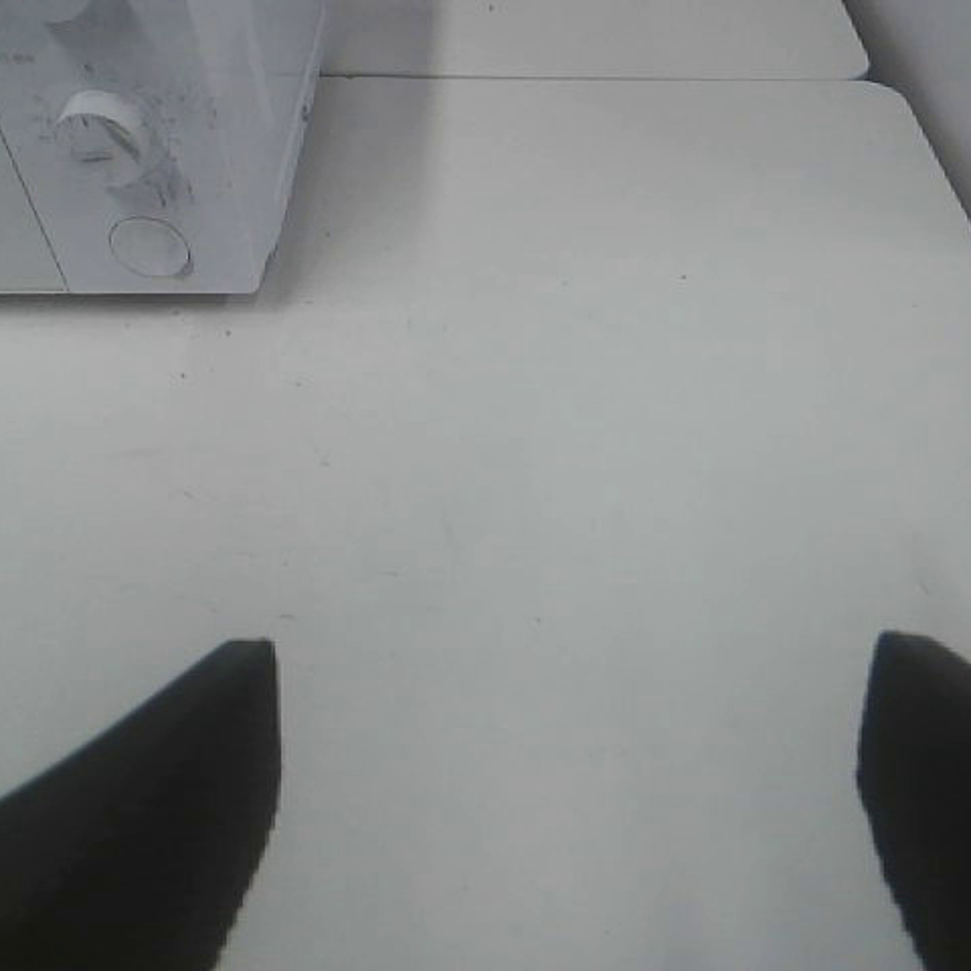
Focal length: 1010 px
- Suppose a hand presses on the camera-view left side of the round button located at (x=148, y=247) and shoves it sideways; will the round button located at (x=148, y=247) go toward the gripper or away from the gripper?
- Toward the gripper
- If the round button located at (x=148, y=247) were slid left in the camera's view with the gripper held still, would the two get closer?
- No
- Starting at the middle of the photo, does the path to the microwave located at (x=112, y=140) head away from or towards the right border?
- Away from
